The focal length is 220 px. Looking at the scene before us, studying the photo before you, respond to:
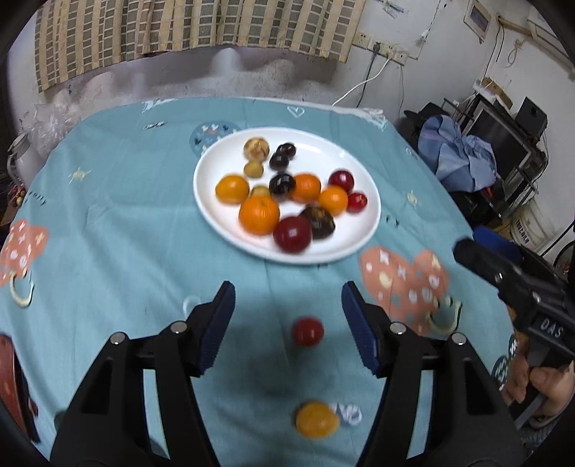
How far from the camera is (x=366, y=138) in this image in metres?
0.447

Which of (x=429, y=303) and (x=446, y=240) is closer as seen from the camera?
(x=429, y=303)

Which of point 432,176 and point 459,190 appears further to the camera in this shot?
point 459,190

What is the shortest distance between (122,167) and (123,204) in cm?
8.5

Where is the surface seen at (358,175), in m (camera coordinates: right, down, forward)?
(0.113, -0.084, 0.330)

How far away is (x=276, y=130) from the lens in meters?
0.352

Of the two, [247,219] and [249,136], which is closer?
[247,219]

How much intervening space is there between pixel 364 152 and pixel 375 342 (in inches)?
16.29

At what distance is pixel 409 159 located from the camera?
0.436 m

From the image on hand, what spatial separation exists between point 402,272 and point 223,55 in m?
0.981

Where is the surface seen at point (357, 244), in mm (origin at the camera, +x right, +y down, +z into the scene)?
(79, 19, 237)

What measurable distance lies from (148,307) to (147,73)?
0.988m

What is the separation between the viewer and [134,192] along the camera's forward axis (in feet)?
0.829

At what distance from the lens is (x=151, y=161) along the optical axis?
0.291 m

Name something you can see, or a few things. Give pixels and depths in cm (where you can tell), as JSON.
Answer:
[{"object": "teal tablecloth", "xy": [118, 223], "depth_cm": 22.0}, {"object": "white plate", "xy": [359, 172], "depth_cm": 33.1}, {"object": "orange fruit", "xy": [316, 419]}, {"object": "red fruit", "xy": [308, 331], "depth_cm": 18.4}]

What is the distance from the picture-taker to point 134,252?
206 mm

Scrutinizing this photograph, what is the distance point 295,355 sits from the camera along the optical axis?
0.184m

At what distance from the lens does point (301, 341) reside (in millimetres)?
182
